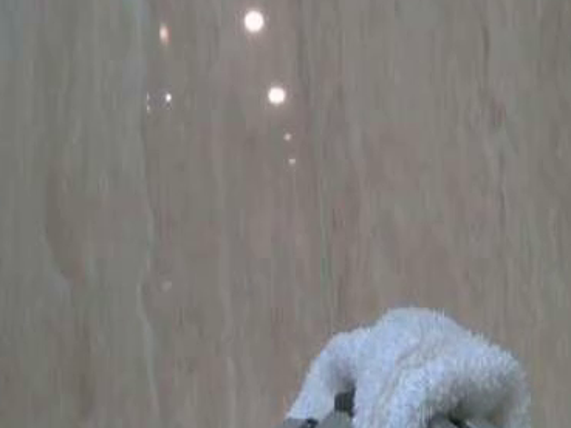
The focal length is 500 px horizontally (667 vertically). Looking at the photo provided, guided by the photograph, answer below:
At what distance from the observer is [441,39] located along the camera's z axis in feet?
0.84

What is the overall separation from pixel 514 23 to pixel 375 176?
9.5cm

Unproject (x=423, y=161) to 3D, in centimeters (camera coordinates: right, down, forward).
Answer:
(7.0, -2.0, 25.2)

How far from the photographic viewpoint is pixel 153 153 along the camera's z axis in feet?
0.88

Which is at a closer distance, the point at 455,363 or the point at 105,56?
the point at 455,363

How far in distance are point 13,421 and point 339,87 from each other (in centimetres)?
20.5

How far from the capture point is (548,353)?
236 mm

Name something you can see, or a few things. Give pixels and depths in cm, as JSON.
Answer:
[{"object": "towel", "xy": [413, 363], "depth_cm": 16.8}]

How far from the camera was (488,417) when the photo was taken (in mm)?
164

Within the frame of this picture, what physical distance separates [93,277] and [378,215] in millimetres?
145

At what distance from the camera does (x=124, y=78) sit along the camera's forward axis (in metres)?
0.27

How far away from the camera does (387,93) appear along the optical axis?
25.7cm

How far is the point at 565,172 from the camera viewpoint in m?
0.24

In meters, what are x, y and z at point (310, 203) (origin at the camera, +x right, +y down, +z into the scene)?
(0.013, -0.004, 0.257)

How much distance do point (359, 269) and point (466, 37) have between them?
106 millimetres

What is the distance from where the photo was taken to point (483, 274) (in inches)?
9.57
